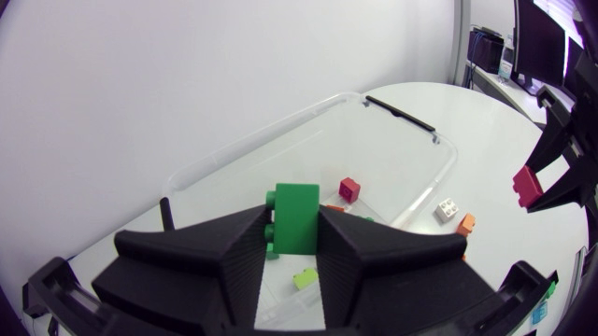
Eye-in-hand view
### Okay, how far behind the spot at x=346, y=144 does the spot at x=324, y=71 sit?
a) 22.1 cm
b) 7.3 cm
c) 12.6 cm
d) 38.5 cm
a

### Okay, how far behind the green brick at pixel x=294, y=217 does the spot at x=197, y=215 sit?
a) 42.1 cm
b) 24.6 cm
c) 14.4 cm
c

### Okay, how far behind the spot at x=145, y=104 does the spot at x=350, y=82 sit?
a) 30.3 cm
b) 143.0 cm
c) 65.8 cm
a

